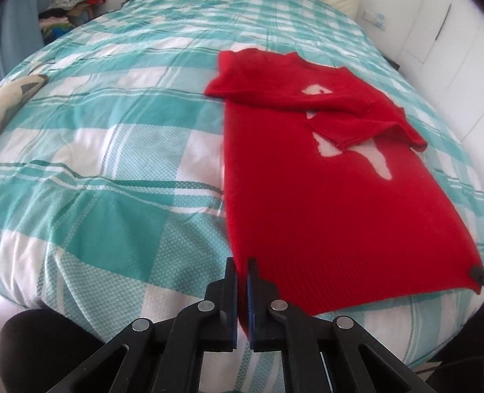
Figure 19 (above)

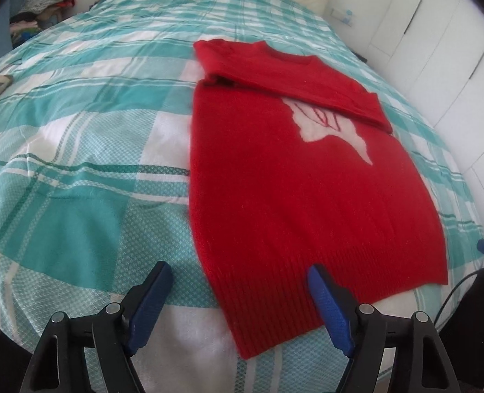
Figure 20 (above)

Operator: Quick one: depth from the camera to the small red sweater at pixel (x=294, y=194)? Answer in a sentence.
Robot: From the lens, the small red sweater at pixel (x=294, y=194) is about 16 centimetres away.
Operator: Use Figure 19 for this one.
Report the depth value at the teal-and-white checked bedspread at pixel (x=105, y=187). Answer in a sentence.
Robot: Relative to the camera, the teal-and-white checked bedspread at pixel (x=105, y=187) sits at a depth of 17 centimetres.
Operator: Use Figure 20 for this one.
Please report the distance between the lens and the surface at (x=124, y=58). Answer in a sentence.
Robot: Along the camera's viewing axis, the surface at (x=124, y=58) is 26 centimetres out.
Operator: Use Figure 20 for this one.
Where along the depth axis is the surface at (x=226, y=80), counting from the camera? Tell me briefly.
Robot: The depth of the surface at (x=226, y=80) is 25 centimetres.
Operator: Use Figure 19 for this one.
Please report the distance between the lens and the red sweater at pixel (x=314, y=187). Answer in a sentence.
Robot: In camera coordinates, the red sweater at pixel (x=314, y=187) has a depth of 20 centimetres.
